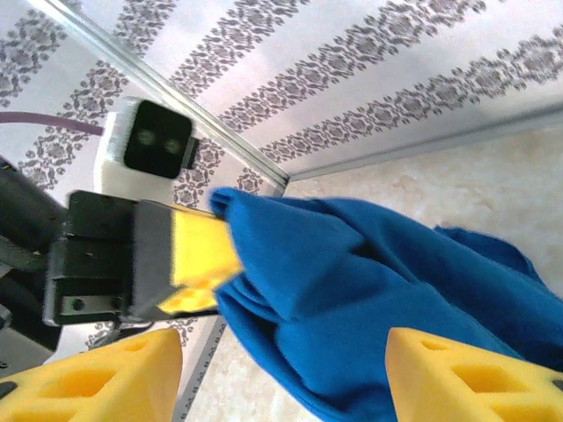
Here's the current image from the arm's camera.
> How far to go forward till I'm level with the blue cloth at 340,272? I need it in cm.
5
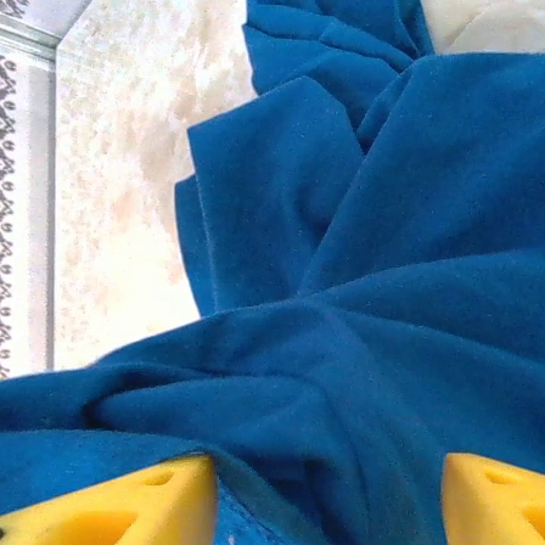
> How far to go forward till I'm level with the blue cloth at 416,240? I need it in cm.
11
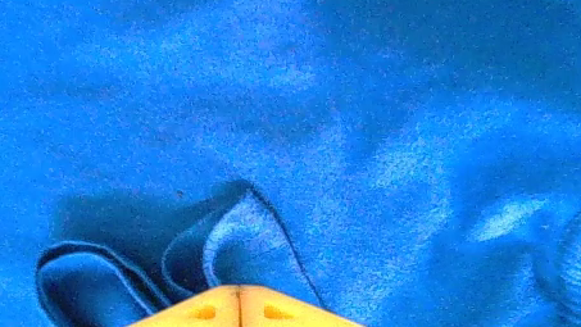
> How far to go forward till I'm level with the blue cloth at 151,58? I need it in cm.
7
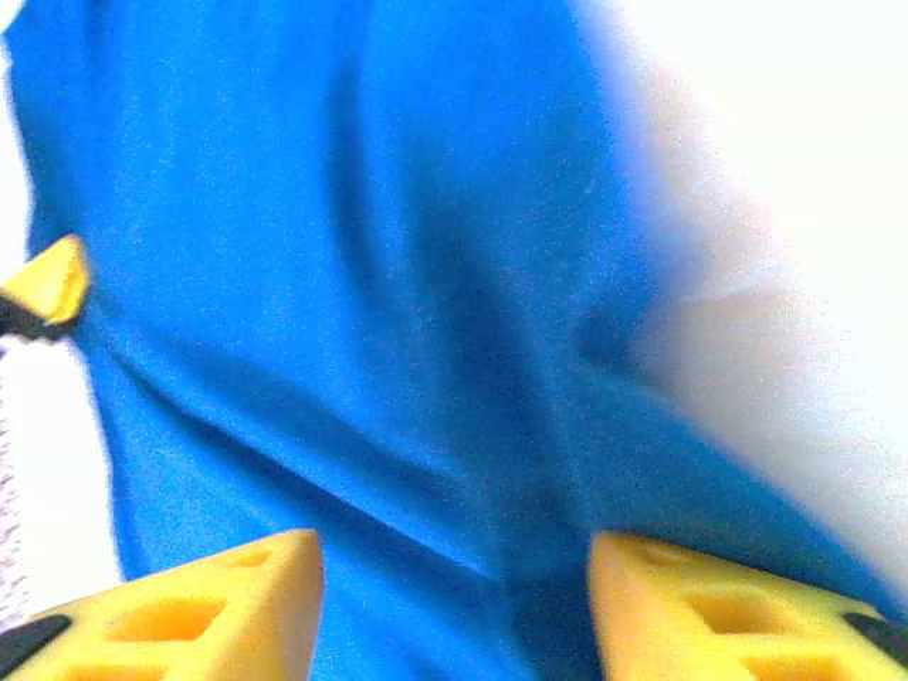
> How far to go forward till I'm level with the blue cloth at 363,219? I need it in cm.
7
